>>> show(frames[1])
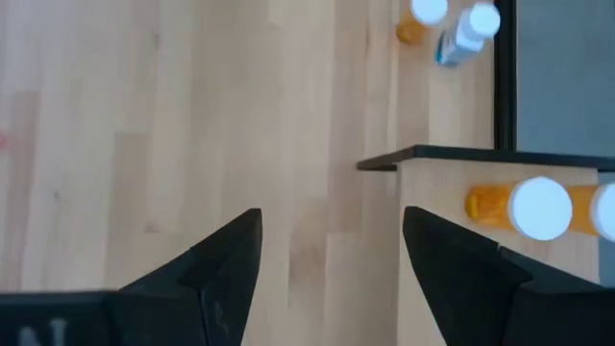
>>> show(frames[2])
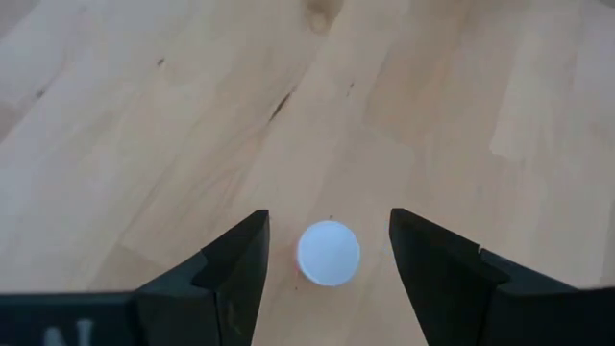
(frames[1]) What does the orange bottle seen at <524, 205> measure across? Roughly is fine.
Approximately 0.04 m.

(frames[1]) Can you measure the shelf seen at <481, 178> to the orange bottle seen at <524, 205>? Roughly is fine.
Approximately 0.07 m.

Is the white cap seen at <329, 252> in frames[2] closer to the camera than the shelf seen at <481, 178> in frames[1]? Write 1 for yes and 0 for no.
1

